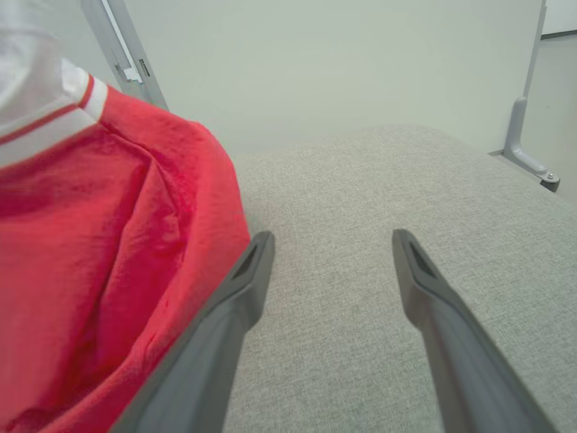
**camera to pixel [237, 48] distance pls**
614 mm.

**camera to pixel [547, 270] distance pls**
193 mm.

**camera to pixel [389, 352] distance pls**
173 mm.

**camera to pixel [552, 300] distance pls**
175 mm.

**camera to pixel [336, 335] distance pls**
187 mm.

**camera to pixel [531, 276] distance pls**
191 mm.

